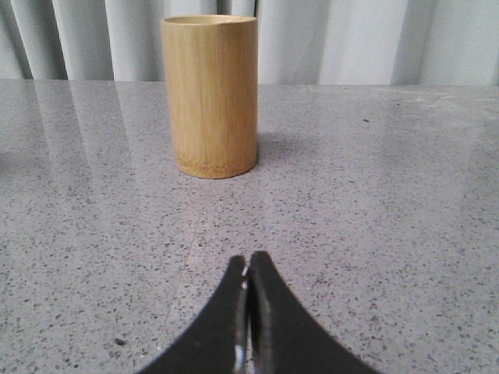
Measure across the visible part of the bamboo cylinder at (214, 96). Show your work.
Real size ≈ 7.7 cm
Edge pixels: (168, 96), (257, 96)
Apparent size = 257 − 168 = 89 px
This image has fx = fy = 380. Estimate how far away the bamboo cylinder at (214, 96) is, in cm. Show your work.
Distance = focal length × real size ÷ apparent size = 380 × 7.7 ÷ 89 = 32.9 cm
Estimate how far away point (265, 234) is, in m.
0.265
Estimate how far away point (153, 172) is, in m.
0.351
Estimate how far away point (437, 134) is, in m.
0.440
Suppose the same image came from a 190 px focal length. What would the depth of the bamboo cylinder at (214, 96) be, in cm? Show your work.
Distance = focal length × real size ÷ apparent size = 190 × 7.7 ÷ 89 = 16.4 cm
